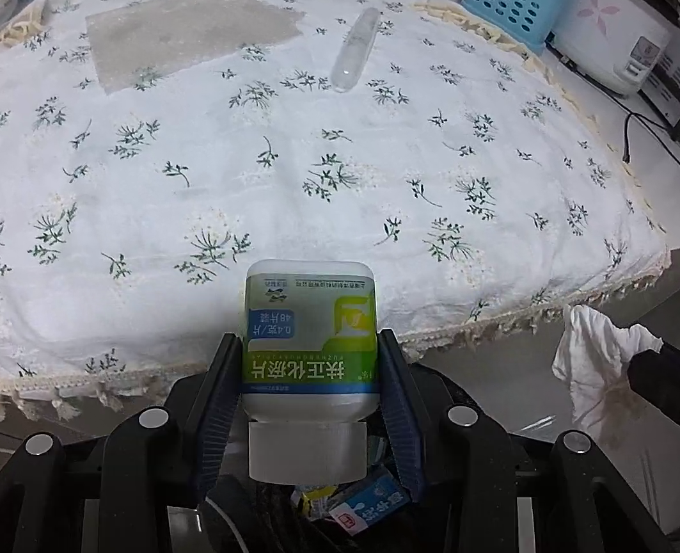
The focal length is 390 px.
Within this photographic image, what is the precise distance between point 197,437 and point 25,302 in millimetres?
189

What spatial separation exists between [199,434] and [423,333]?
0.207 meters

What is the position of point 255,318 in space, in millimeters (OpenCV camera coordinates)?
(-24, 12, 110)

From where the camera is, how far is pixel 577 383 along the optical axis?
0.485 ft

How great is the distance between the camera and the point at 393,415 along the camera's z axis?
0.096 metres

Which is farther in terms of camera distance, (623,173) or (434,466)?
(623,173)

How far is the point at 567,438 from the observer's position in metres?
0.071

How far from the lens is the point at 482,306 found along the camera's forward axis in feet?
0.869

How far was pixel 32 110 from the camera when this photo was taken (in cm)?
25.2

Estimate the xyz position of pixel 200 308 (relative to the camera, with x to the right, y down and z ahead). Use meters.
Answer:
(-0.075, 0.018, 0.204)

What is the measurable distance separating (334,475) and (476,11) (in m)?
0.670

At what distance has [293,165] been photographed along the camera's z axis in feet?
0.886

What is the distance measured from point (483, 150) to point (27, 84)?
45.5 centimetres

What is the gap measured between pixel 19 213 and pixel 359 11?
0.464 m

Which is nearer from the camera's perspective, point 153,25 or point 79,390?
point 79,390

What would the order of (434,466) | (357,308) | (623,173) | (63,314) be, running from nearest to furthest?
1. (434,466)
2. (357,308)
3. (63,314)
4. (623,173)

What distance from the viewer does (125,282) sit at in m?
0.202

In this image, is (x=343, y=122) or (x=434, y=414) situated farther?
(x=343, y=122)

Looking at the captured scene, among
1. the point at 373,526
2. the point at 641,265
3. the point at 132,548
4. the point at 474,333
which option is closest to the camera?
the point at 132,548

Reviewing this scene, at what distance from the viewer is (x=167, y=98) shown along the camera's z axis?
285 millimetres

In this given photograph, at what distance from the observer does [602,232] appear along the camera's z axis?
313 millimetres

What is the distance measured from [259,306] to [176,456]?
0.051 m

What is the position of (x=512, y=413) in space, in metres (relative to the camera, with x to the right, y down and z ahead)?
(0.554, 0.439, 1.118)
